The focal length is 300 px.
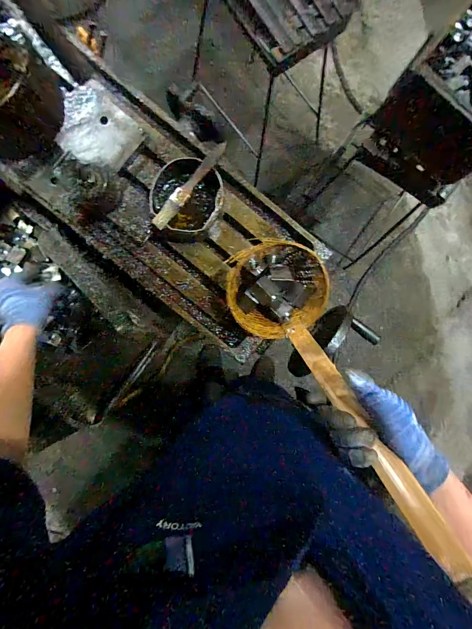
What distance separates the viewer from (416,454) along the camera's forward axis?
287 millimetres

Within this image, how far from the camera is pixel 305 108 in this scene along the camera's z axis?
134.6 cm

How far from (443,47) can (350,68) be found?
1.158 metres

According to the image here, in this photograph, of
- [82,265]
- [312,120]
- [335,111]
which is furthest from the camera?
[335,111]

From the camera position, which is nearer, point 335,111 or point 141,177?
point 141,177

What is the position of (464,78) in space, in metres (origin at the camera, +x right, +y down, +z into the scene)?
(0.473, -0.489, 0.619)

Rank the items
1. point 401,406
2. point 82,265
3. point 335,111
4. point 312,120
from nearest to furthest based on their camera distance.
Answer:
point 401,406, point 82,265, point 312,120, point 335,111

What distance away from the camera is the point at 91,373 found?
0.479 m

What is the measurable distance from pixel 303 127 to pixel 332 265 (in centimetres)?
64.7

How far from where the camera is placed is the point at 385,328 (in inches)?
57.58

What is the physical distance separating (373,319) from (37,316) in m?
1.423

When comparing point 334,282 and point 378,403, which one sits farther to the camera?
point 334,282

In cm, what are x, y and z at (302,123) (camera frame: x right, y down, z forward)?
(30.6, -88.1, 138.3)

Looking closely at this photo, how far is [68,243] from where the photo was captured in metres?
0.476

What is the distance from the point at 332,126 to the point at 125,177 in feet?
4.214

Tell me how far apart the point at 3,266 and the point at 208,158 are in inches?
17.72

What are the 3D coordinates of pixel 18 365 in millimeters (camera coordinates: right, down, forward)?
(-279, 65, 385)

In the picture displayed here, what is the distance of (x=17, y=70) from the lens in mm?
445

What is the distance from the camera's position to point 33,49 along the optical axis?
17.84 inches

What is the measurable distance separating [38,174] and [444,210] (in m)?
1.660

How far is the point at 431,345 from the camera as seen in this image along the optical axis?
1.420 metres

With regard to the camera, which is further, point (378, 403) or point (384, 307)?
point (384, 307)

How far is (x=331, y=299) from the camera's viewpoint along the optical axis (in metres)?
1.430
